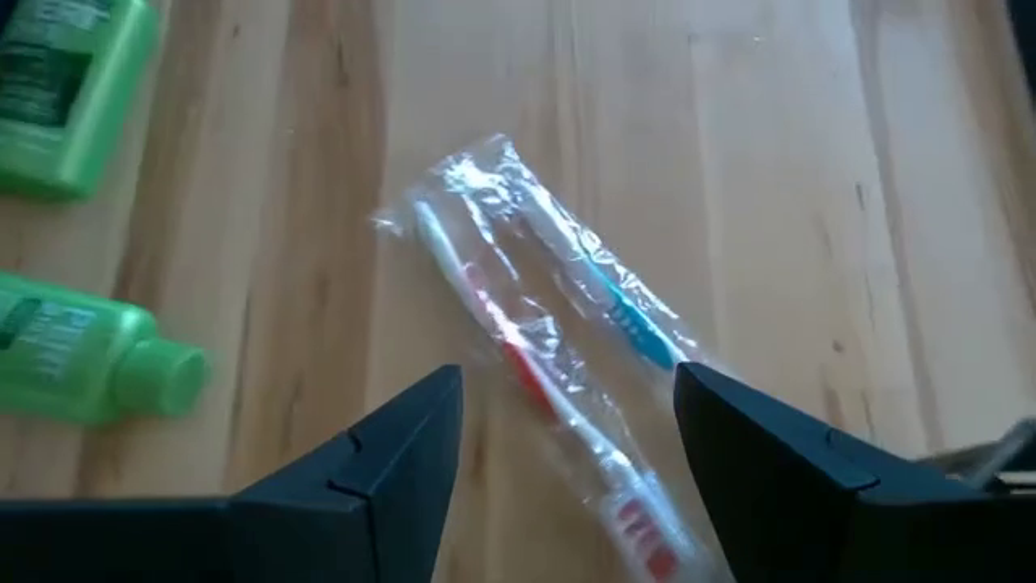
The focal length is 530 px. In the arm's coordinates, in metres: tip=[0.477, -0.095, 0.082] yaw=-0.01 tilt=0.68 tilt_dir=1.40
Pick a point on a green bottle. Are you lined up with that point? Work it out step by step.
Green bottle: pixel (91, 370)
Going straight down, the gripper lands at: (528, 413)
Gap right in the picture ≈ -0.131 m
Gap up in the picture ≈ 0.008 m
Picture right, in the arm's axes = (cos(yaw), sin(yaw)) = (cos(-0.01), sin(-0.01)) = (1.000, -0.010)
Picture up, in the arm's axes = (-sin(yaw), cos(yaw)) = (0.010, 1.000)
Move = gap right × picture right + gap up × picture up = -0.131 × (1.000, -0.010) + 0.008 × (0.010, 1.000) = (-0.131, 0.009) m
Target = tip + move = (0.477, -0.095) + (-0.131, 0.009) = (0.346, -0.086) m
Length of the move = √((-0.131)² + 0.009²) = 0.131 m
Lined up (within 0.02 m)? 0.131 ≥ 0.02, so no
